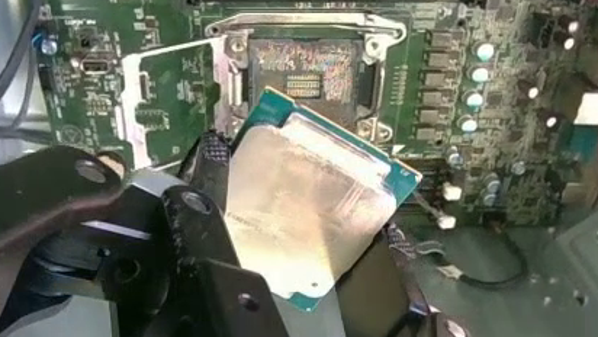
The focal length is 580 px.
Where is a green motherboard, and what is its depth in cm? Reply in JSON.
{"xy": [423, 21], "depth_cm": 29.0}
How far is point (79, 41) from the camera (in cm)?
29.8
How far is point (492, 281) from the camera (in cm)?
32.1
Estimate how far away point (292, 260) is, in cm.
15.2
